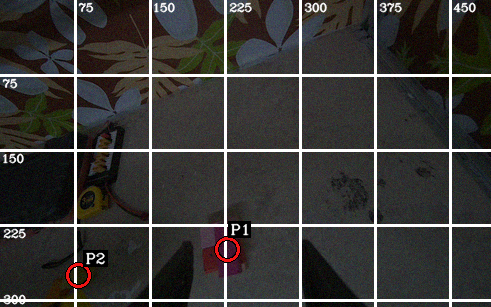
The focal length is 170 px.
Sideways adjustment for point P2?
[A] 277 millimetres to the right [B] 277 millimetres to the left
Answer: [B] 277 millimetres to the left
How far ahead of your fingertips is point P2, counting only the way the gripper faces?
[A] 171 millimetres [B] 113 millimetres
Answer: [B] 113 millimetres
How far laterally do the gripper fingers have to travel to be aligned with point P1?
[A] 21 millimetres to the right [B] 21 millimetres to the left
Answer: [B] 21 millimetres to the left
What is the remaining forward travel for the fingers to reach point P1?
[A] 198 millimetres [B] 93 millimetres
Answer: [B] 93 millimetres
